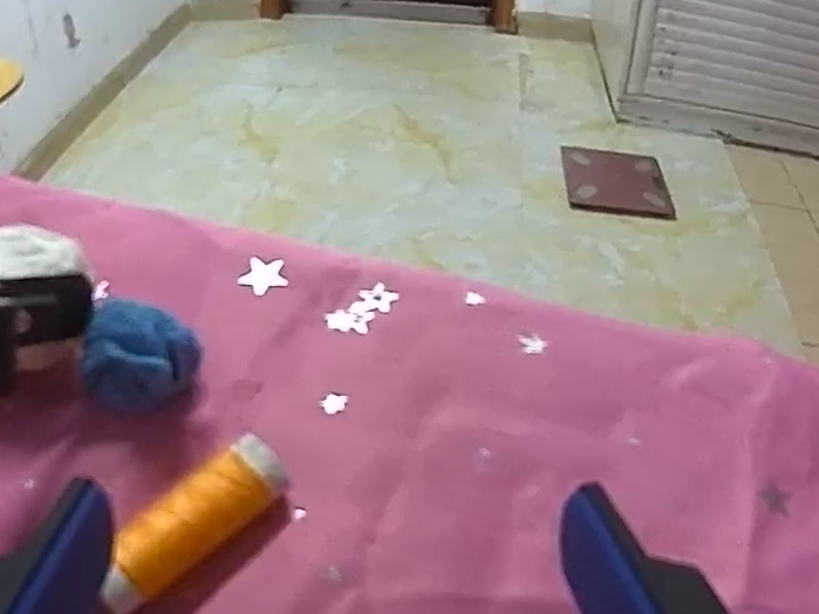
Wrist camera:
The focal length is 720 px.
Is the blue yarn ball seen at (137,353) too wide to be grasped by fingers that can open only to 0.78 inches? Answer yes or no.
=> yes
is the spool seen at (216,500) down or up from the blue yarn ball seen at (137,353) in the frame
=> down
